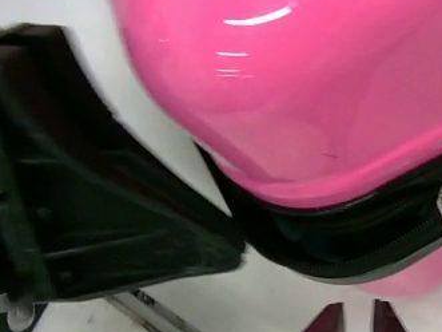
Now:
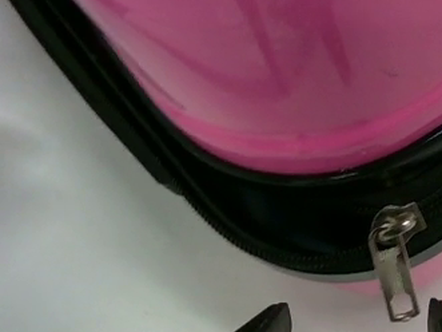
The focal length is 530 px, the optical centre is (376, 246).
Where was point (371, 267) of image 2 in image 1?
moved
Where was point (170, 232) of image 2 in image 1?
hidden
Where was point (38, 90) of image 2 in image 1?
hidden
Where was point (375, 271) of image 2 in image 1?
moved
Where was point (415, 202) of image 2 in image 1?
moved
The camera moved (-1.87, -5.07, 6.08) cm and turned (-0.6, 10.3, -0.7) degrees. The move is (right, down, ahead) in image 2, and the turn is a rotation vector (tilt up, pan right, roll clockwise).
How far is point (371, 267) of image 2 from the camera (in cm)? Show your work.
In image 1: it moved, so can't triangulate
Depth ≈ 18.1 cm
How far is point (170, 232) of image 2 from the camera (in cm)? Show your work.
In image 1: hidden, so can't triangulate
Depth ≈ 31.2 cm
